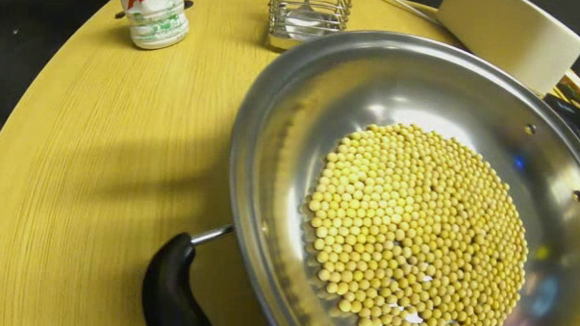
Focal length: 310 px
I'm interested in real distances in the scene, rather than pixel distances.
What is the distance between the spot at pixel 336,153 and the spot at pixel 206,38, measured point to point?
222 mm
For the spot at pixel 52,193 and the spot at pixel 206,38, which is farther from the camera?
The spot at pixel 206,38
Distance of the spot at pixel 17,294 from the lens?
122 mm
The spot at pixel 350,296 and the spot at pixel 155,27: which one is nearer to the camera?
The spot at pixel 350,296
